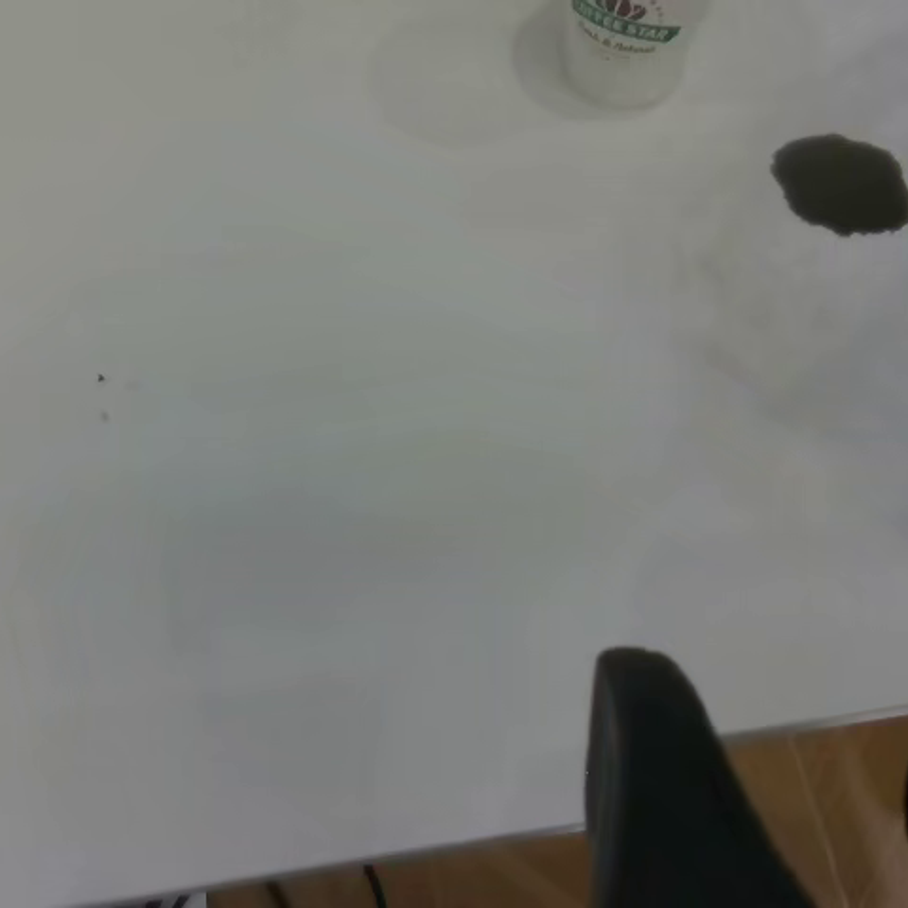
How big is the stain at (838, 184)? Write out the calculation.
True size: about 6.1 cm
Edges: (783, 189), (904, 180)
Apparent size = sqrt((904 - 783)^2 + (189 - 180)^2) = 121 px
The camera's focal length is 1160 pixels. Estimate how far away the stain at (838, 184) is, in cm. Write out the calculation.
Depth = focal length * true size / apparent size = 1160 * 6.1 / 121 = 58.5 cm
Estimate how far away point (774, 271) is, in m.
0.57
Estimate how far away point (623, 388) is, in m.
0.54
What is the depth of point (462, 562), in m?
0.51
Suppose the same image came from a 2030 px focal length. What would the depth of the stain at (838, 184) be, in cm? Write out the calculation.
Depth = focal length * true size / apparent size = 2030 * 6.1 / 121 = 102.3 cm
